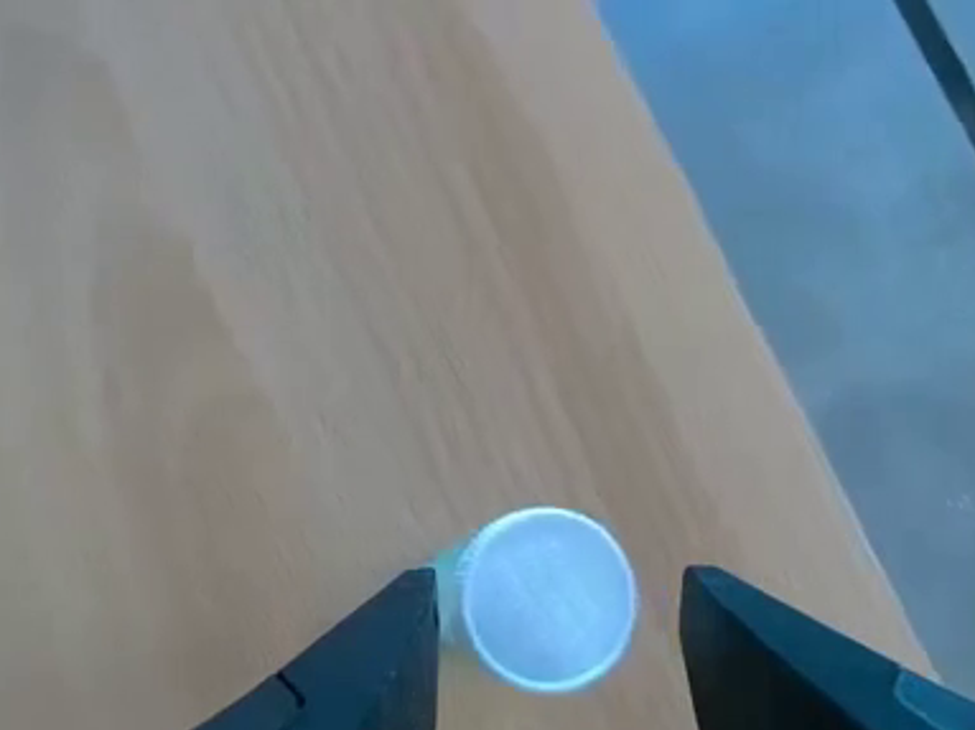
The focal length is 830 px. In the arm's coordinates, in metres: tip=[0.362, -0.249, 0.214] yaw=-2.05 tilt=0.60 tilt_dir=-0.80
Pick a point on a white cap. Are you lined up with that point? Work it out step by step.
White cap: pixel (538, 649)
Where the gripper would land if lowered vertically: (568, 599)
Error right in the picture ≈ -0.005 m
Error up in the picture ≈ -0.006 m
Picture right, in the arm's axes = (cos(yaw), sin(yaw)) = (cos(-2.05), sin(-2.05)) = (-0.461, -0.887)
Picture up, in the arm's axes = (-sin(yaw), cos(yaw)) = (0.887, -0.461)
Move = error right × picture right + error up × picture up = -0.005 × (-0.461, -0.887) + (-0.006) × (0.887, -0.461) = (-0.003, 0.007) m
Target = tip + move = (0.362, -0.249) + (-0.003, 0.007) = (0.359, -0.242) m
Distance to move = √((-0.003)² + 0.007²) = 0.008 m
Lined up (within 0.02 m)? 0.008 < 0.02, so yes
